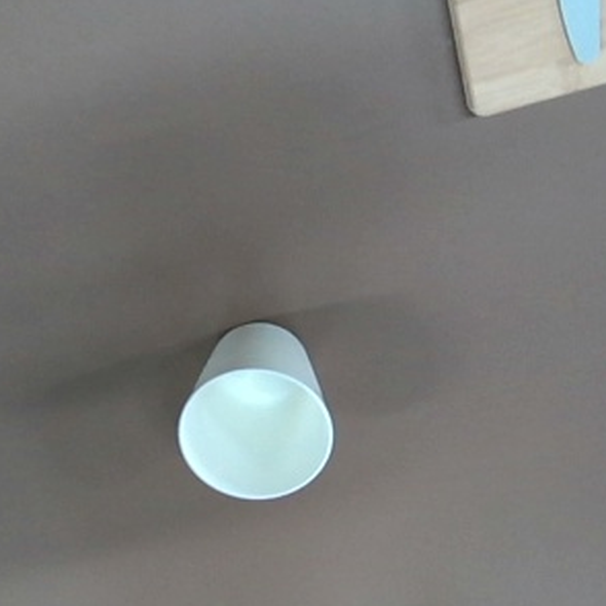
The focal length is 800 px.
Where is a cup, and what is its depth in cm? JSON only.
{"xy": [235, 446], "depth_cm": 42.5}
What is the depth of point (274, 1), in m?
0.387
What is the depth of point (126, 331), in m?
0.462
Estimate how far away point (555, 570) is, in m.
0.536
